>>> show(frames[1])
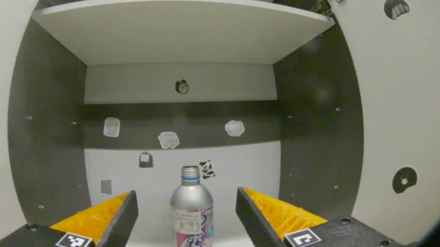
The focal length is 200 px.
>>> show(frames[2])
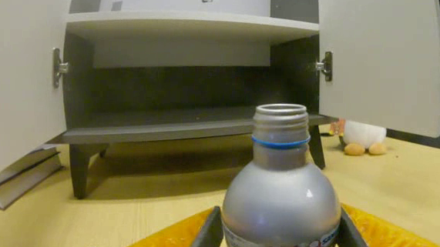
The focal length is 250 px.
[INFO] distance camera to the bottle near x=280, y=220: 9.3 centimeters
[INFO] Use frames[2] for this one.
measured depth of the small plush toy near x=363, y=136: 49.5 centimeters
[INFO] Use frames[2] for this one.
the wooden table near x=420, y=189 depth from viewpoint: 30.8 centimeters
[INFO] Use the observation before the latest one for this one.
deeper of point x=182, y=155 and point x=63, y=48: point x=182, y=155
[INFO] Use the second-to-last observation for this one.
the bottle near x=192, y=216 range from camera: 23.8 centimeters
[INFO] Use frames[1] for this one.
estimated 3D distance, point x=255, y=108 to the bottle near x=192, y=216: 31.2 centimeters
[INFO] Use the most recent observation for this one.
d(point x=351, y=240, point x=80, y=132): 37.7 centimeters
